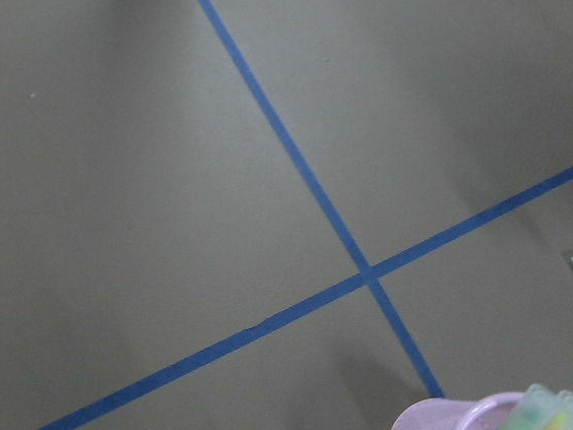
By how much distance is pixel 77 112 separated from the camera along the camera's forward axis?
14.76 inches

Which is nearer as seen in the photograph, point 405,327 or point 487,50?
point 405,327

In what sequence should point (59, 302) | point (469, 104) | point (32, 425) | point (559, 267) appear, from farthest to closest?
1. point (469, 104)
2. point (559, 267)
3. point (59, 302)
4. point (32, 425)

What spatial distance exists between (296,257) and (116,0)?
0.923 ft

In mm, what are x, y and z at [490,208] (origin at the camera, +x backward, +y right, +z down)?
(-399, 170, -5)

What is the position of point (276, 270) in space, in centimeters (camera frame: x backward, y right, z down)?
(-35.4, -0.7, 4.2)

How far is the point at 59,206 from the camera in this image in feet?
1.138

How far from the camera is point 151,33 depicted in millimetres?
411

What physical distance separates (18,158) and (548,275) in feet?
1.400

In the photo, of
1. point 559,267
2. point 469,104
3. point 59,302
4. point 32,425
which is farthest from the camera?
point 469,104

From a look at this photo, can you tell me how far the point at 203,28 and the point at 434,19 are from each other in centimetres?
22.3

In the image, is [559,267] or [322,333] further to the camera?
[559,267]

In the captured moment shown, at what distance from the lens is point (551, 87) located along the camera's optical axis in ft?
1.487

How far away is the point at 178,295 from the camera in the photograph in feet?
1.107

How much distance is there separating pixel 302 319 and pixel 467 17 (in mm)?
342

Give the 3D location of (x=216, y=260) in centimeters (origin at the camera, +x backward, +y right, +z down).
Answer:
(-35.0, -5.2, 3.4)

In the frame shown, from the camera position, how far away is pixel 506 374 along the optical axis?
0.352 meters

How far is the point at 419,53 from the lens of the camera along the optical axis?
445 mm

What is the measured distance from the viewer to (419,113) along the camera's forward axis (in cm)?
42.2

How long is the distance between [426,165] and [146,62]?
0.254 m

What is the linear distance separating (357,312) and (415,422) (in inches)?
3.25

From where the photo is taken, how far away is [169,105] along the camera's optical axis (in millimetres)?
389

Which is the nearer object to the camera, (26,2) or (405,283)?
(405,283)
